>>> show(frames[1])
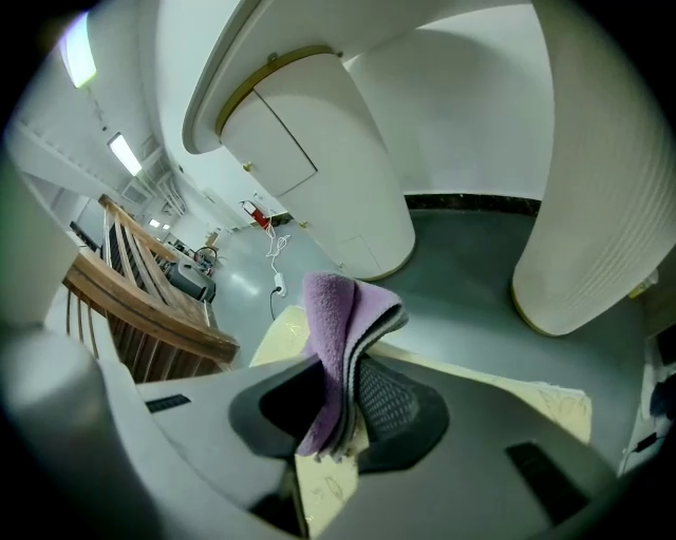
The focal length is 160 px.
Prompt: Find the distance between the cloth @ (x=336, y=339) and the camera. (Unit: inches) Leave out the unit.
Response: 3.5

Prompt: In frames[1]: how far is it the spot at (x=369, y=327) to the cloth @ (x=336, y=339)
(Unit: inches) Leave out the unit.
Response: 0.8

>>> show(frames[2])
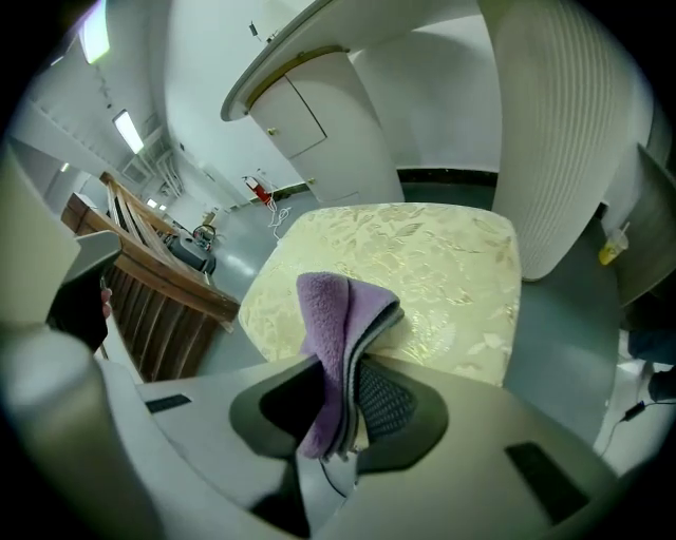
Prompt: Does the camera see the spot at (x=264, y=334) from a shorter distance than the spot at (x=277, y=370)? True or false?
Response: False.

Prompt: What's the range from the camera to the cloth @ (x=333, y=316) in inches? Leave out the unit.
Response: 3.7

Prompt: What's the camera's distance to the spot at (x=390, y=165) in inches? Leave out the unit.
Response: 21.0

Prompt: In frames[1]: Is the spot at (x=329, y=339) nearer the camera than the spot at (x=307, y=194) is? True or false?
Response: True.

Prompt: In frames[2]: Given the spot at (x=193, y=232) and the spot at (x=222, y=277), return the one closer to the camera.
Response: spot at (x=222, y=277)

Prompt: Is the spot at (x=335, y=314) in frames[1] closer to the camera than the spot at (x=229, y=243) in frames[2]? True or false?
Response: True.

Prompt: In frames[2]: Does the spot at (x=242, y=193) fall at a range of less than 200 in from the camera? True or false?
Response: True.

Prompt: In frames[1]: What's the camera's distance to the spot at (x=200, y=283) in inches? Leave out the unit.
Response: 63.5

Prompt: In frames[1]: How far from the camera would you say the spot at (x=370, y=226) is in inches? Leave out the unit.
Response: 17.5

